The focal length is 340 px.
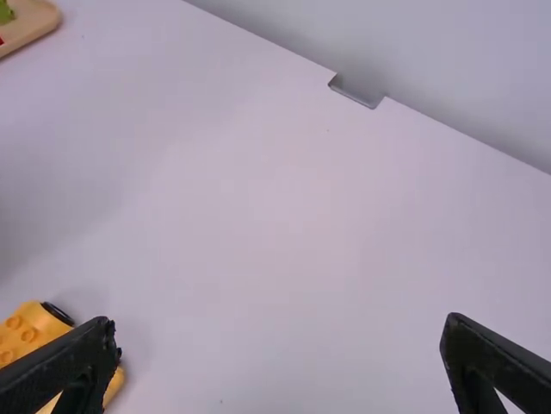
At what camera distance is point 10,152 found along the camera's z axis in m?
0.33

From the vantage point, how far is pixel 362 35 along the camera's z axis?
39.3 centimetres

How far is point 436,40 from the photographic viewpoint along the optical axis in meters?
0.35

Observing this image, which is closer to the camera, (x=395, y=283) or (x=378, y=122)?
(x=395, y=283)

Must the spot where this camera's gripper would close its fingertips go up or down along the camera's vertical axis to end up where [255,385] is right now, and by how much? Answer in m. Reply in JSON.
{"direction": "down", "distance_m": 0.092}

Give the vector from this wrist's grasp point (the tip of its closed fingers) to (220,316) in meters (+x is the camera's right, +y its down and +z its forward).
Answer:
(-0.045, 0.049, 0.172)

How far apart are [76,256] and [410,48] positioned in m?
0.40

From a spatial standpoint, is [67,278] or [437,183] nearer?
[67,278]

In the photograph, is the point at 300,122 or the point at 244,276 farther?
the point at 300,122

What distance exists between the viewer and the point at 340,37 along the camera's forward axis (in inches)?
16.20

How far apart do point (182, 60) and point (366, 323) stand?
1.193ft

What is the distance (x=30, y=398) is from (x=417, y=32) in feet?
1.37

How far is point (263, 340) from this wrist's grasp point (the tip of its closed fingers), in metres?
0.18

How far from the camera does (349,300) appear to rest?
0.28 m

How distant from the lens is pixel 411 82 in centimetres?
39.8

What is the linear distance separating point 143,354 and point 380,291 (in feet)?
0.64

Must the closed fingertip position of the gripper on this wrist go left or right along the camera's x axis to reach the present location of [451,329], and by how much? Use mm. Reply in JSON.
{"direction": "right", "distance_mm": 46}

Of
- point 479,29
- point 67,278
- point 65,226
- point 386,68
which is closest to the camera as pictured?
point 67,278

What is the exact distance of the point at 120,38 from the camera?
16.93 inches

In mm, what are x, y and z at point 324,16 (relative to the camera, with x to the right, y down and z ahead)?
(58, -234, 405)

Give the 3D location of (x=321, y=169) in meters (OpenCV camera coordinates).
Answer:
(0.046, -0.042, 0.344)

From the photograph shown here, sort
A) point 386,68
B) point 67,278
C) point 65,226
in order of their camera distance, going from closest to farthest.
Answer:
point 67,278
point 65,226
point 386,68

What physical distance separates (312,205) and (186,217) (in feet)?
0.39

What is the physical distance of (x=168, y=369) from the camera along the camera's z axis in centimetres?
24.6

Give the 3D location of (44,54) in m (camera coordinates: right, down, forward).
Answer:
(-0.282, -0.190, 0.406)

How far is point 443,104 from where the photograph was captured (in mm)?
394
